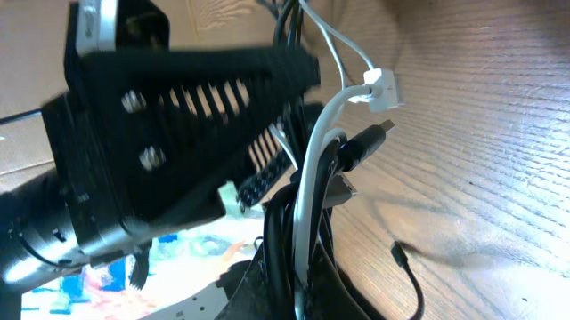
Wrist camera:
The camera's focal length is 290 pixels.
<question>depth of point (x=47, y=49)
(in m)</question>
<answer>0.704 meters.</answer>
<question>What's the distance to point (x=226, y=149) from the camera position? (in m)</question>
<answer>0.093 meters.</answer>
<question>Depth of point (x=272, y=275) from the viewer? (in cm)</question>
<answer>6.8 centimeters.</answer>
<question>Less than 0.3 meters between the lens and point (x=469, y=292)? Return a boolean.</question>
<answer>True</answer>
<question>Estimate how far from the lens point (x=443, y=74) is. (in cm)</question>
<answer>18.7 centimeters.</answer>
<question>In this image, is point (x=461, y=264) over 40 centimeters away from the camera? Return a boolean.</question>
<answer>False</answer>
